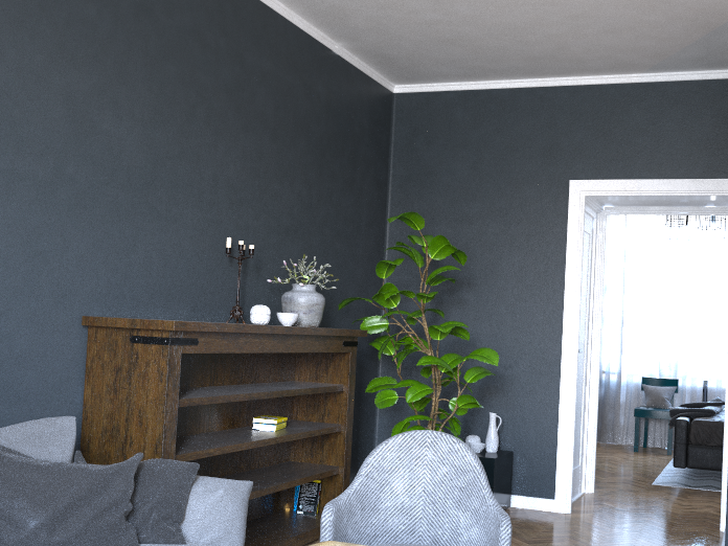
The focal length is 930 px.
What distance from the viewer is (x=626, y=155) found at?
624 cm

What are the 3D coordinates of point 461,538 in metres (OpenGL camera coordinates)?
(0.35, -0.95, -3.29)

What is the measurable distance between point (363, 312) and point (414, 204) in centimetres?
91

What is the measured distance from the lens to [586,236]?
22.6ft

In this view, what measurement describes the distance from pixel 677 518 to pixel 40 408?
434 cm

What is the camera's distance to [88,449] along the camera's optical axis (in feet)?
12.7

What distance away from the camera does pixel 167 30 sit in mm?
4413

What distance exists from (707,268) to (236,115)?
7018mm

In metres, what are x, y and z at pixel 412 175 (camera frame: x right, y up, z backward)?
(0.36, 0.72, -6.85)

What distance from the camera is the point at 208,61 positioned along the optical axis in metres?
4.73

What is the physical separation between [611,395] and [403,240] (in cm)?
485

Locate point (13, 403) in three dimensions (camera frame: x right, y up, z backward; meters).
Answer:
(-1.33, -0.49, -3.59)

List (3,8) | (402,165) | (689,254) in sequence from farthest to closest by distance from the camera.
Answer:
(689,254)
(402,165)
(3,8)

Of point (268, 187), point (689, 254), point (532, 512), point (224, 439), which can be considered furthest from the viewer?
point (689, 254)

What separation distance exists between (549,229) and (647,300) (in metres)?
4.54

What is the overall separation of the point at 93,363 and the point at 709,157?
164 inches

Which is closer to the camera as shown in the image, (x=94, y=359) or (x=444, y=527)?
(x=444, y=527)

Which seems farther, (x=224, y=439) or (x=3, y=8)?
(x=224, y=439)

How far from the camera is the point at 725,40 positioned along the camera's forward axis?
5.43m

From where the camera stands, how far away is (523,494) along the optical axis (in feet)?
20.8

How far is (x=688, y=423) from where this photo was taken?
24.9ft

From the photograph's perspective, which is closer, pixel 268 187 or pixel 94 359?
pixel 94 359

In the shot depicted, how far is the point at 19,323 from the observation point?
3606 mm
